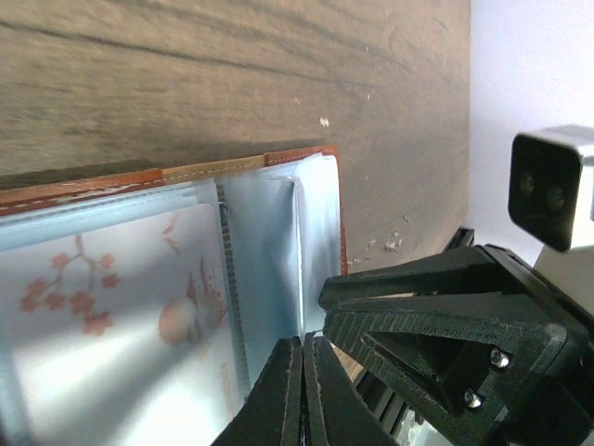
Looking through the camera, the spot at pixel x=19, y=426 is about 7.2 cm away.
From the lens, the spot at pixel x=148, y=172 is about 9.7 cm away.
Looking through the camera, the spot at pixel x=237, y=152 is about 12.7 cm away.
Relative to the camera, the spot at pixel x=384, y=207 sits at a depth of 25.8 cm.
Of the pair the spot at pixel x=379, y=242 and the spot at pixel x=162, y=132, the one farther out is the spot at pixel x=379, y=242.
